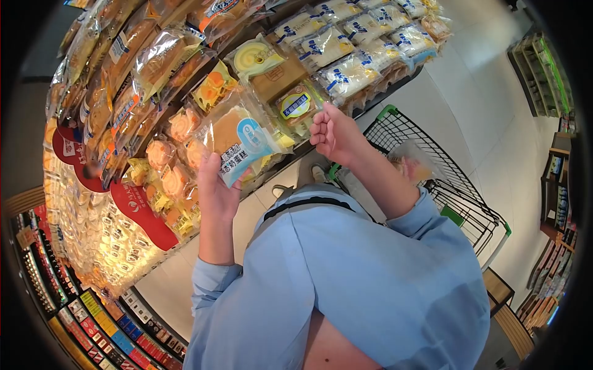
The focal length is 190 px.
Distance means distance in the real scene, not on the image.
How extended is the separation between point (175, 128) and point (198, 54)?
0.185 meters

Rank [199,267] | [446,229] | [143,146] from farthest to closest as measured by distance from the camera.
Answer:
1. [143,146]
2. [199,267]
3. [446,229]

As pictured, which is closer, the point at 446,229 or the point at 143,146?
the point at 446,229

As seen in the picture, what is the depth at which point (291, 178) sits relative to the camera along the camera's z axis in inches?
57.46

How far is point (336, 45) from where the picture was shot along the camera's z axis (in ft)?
1.049

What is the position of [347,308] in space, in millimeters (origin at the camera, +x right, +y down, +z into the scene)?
(59, 141, 170)

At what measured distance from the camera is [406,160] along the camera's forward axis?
2.505 feet

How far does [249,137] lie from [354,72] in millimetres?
263

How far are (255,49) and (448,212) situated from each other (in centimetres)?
104.8

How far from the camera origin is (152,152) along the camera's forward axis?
15.74 inches

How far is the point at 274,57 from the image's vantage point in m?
0.336

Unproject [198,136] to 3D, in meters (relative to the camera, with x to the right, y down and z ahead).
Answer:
(-0.147, -0.069, 0.263)

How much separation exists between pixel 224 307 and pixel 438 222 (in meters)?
0.398

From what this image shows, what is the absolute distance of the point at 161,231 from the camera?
45.2 centimetres

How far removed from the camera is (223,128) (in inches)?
10.20

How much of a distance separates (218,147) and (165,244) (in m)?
0.381

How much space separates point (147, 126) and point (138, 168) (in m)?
0.149

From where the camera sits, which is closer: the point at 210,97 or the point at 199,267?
the point at 199,267

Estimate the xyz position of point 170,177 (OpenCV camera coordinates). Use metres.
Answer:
(-0.308, -0.010, 0.405)

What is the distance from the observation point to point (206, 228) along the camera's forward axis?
306mm

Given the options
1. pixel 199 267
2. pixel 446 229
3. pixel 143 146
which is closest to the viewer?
pixel 446 229

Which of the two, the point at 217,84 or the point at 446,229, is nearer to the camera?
the point at 446,229

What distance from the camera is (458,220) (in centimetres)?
64.8
